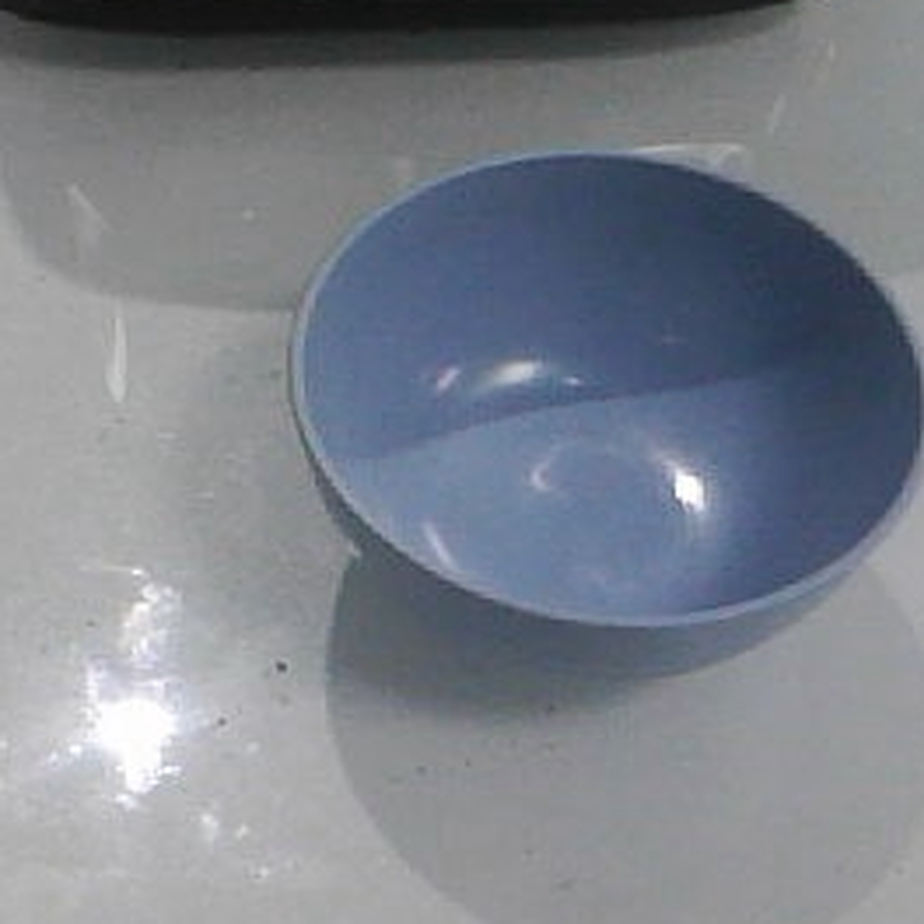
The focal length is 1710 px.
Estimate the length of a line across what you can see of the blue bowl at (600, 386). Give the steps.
True size ≈ 13.5 cm
Edge pixels: (290, 364), (922, 416)
Size in the image = √((922 − 290)² + (416 − 364)²) = 634 px
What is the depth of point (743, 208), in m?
0.40
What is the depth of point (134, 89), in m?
0.50
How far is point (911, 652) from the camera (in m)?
0.39
